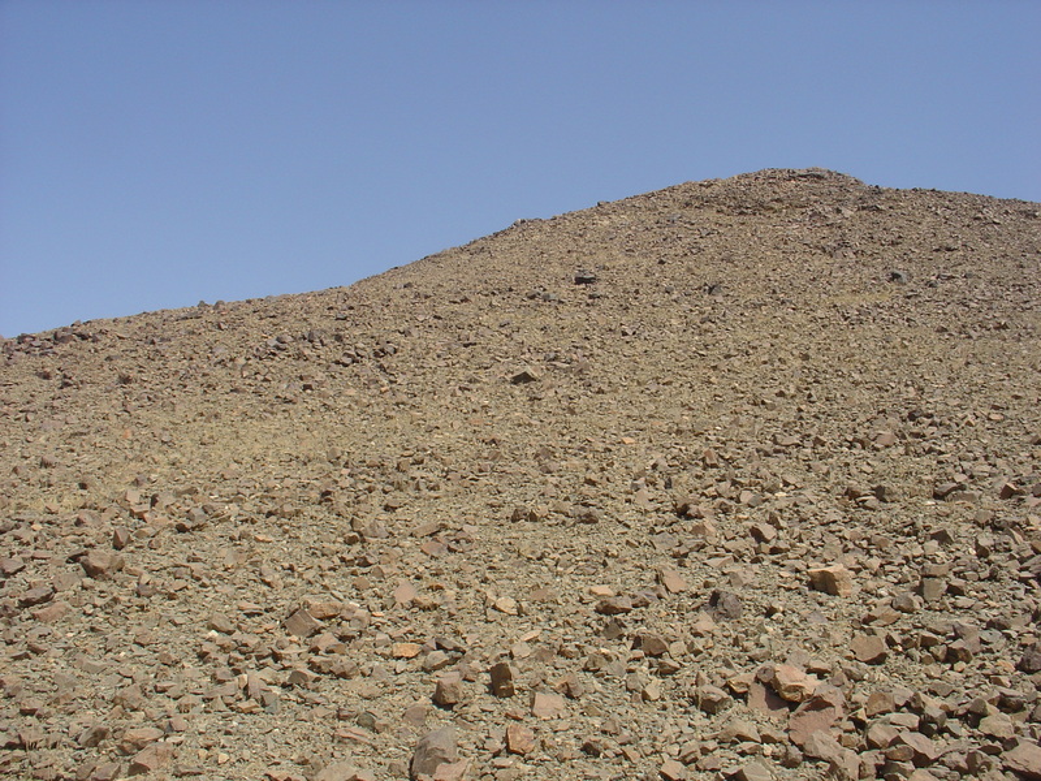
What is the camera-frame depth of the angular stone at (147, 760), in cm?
485.5
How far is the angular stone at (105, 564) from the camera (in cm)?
678.5
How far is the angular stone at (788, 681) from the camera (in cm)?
528.9
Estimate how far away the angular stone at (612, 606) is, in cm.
623.0
